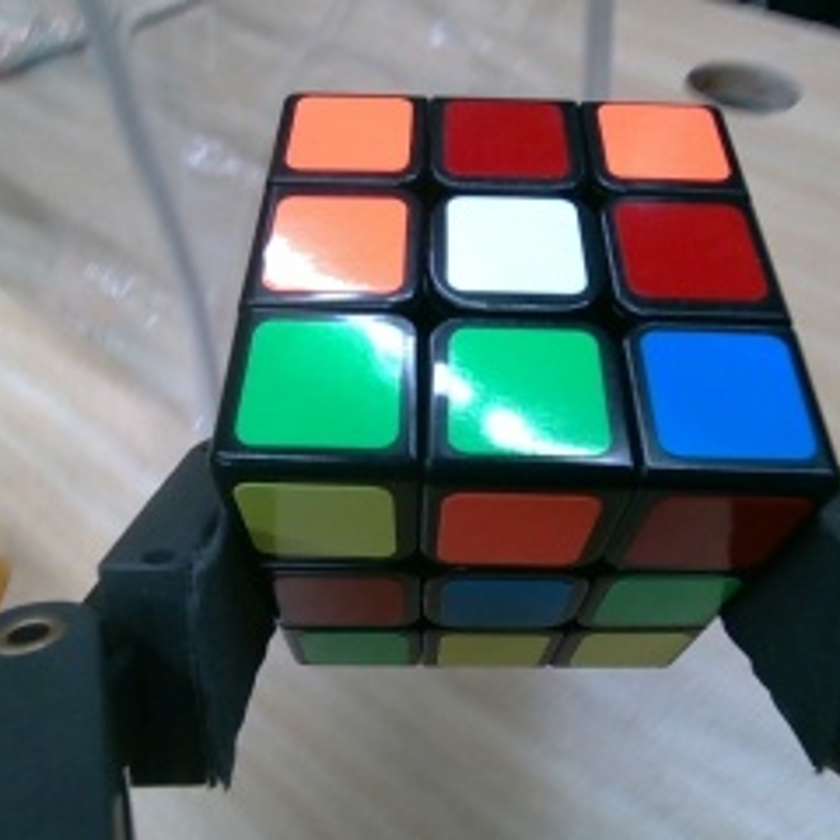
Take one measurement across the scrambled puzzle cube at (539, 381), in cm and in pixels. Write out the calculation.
True span ≈ 5.4 cm
Endpoints: (229, 378), (810, 385)
Apparent span = sqrt((810 - 229)^2 + (385 - 378)^2) = 581 px
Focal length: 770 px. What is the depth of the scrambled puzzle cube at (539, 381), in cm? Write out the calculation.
Depth = focal length * true span / apparent span = 770 * 5.4 / 581 = 7.2 cm
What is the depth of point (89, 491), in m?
0.193
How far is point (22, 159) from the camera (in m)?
0.294
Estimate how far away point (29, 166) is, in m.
0.290
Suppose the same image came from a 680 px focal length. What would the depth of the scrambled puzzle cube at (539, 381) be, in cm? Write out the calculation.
Depth = focal length * true span / apparent span = 680 * 5.4 / 581 = 6.3 cm
